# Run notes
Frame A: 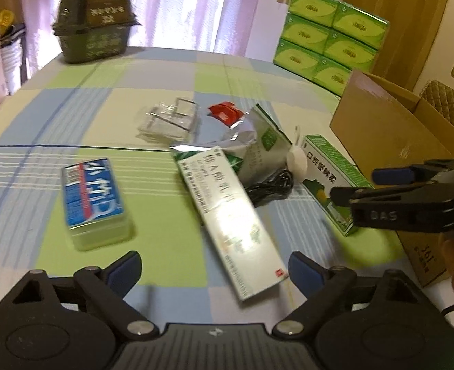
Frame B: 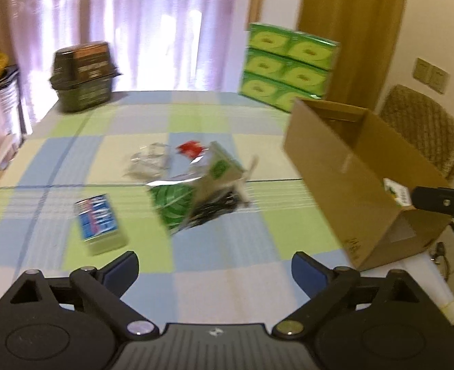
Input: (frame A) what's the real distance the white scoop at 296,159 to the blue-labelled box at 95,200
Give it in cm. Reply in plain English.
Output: Somewhere around 21.8 cm.
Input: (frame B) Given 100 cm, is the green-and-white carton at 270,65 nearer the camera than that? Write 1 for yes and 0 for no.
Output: 1
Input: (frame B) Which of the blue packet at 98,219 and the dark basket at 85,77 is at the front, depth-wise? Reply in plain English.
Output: the blue packet
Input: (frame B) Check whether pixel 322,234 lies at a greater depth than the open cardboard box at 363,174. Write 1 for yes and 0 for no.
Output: 1
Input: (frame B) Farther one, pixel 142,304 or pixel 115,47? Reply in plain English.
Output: Probably pixel 115,47.
